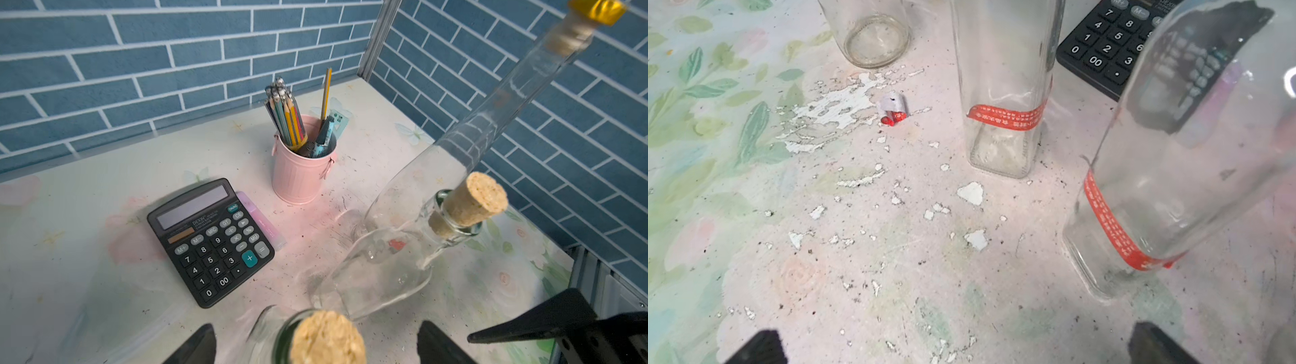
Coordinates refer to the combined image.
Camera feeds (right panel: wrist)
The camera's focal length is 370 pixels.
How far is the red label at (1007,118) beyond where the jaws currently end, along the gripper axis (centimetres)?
15.8cm

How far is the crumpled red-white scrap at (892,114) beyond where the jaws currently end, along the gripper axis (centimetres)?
25.4cm

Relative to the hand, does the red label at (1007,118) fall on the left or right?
right

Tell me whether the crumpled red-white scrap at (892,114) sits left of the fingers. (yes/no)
yes

